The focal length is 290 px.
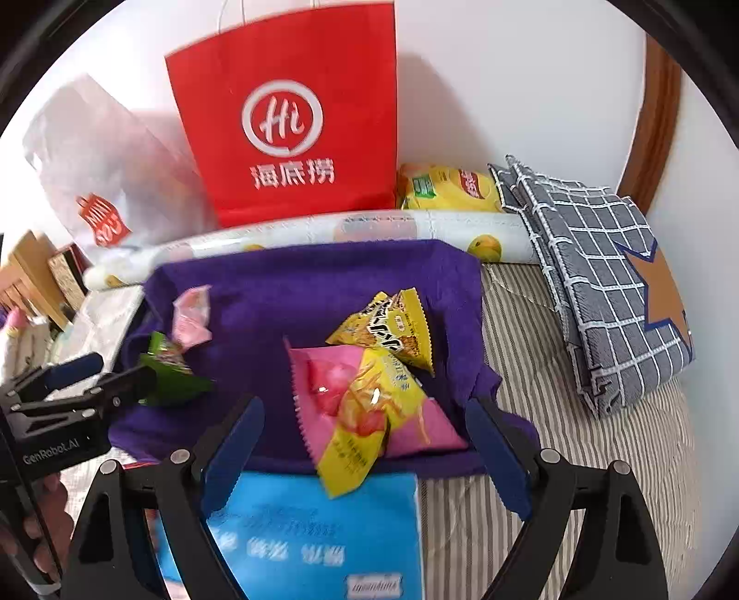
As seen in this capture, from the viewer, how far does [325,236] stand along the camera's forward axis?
273 mm

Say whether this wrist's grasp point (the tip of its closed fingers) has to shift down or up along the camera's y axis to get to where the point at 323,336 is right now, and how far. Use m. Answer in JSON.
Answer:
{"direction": "up", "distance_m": 0.023}

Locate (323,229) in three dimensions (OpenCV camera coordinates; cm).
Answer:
(-4.1, -9.1, 27.3)

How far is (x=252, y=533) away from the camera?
0.351 feet

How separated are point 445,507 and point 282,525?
113 mm

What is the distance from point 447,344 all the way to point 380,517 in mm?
142

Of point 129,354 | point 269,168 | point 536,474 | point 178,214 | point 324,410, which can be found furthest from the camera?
point 178,214

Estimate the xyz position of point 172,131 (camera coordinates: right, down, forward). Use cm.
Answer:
(-28.6, -28.2, 27.9)

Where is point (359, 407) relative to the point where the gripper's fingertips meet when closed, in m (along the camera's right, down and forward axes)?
(-0.004, 0.011, 0.022)

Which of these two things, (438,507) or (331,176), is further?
(331,176)

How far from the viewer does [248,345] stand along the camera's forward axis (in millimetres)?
243

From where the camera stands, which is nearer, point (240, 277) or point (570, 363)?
point (570, 363)

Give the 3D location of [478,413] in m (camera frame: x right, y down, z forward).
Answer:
(0.043, 0.035, 0.097)

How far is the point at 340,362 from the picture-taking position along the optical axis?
17.9 centimetres

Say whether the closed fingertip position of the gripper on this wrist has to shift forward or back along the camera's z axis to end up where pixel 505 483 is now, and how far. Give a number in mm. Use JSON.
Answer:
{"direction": "back", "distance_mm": 58}

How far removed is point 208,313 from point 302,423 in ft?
0.549

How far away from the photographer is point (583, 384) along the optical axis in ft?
0.646

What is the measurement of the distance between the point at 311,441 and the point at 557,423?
0.200 m

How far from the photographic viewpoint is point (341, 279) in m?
0.280

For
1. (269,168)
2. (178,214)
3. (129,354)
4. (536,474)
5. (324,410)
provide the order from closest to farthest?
1. (536,474)
2. (324,410)
3. (129,354)
4. (269,168)
5. (178,214)

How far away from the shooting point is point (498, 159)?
1.151 ft

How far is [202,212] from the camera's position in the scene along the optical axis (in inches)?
12.81

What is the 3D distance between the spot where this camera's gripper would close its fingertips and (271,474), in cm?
7.0

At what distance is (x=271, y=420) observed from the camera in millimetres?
203

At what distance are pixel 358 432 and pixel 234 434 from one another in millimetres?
74

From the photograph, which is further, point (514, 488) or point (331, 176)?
point (331, 176)

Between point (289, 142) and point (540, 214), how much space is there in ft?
0.861
